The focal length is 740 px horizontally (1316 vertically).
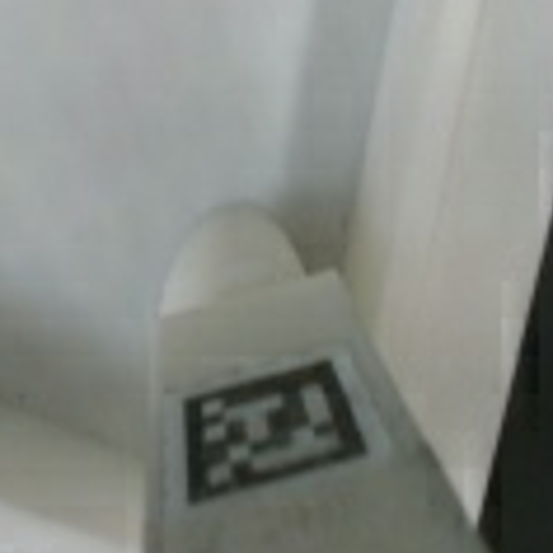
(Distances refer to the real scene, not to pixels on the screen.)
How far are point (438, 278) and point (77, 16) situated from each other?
0.235 feet

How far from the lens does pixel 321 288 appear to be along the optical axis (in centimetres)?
11.7

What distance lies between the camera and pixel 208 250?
0.142m

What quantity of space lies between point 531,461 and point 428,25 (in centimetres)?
7.3

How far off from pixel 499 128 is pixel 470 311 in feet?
0.060

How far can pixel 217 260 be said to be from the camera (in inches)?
5.52

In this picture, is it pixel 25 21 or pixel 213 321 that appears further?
pixel 25 21

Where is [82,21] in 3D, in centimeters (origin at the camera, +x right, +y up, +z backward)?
(-3.6, 2.7, -13.9)

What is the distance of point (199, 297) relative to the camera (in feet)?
0.445

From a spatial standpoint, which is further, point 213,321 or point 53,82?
point 53,82

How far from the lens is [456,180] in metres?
0.129

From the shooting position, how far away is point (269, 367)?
3.92 inches

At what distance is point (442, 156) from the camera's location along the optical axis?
12.8cm

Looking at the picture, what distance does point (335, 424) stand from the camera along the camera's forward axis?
87 mm

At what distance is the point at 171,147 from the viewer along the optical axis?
0.476 ft

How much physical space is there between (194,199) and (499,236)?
0.189 feet

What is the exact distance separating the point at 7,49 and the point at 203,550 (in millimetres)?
87

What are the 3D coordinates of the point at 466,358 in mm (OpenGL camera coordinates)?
(34, -8, -133)

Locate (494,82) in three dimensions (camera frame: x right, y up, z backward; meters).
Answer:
(0.036, 0.018, -0.127)

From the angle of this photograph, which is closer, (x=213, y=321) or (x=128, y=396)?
(x=213, y=321)
